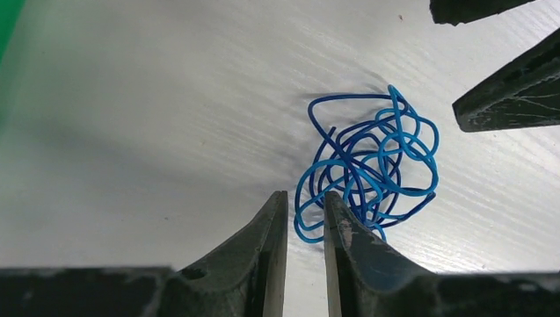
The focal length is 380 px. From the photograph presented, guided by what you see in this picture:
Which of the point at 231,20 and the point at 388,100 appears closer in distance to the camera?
the point at 231,20

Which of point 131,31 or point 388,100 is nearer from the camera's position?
point 131,31

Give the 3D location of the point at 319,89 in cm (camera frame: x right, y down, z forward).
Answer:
(1.7, -3.0, 16.1)

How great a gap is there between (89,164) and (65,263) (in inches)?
1.62

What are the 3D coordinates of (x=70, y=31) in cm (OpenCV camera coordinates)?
(-7.3, -4.5, 13.7)

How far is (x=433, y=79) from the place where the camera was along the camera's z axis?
172 millimetres

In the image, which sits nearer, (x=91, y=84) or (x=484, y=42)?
(x=91, y=84)

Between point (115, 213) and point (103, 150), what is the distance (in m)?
0.026

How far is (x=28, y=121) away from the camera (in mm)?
141

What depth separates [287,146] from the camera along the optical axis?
0.164 meters

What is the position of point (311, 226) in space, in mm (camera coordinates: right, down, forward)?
(15, 31, 174)

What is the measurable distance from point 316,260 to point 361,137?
0.203 feet

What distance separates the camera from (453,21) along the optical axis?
10.6cm

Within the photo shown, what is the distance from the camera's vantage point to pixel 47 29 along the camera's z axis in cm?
13.5

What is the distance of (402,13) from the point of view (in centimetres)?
16.1

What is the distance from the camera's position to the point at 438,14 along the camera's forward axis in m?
0.104

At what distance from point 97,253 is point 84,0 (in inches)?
3.74

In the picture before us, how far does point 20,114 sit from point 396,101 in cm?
14.6

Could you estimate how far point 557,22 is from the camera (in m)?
0.180

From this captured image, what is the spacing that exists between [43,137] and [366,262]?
125 mm

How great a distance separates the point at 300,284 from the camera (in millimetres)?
180
